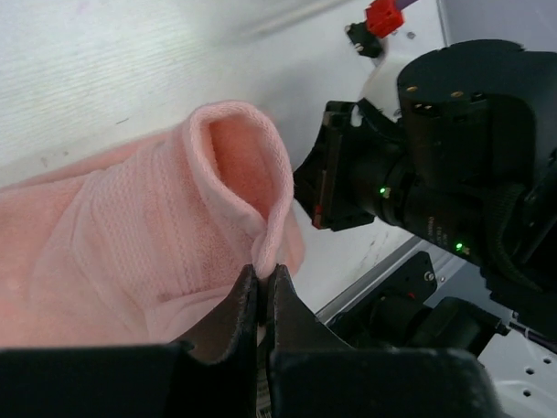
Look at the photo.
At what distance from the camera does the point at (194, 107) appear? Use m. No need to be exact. 0.31
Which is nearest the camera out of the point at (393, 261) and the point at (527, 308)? point at (527, 308)
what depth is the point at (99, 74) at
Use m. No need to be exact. 0.27
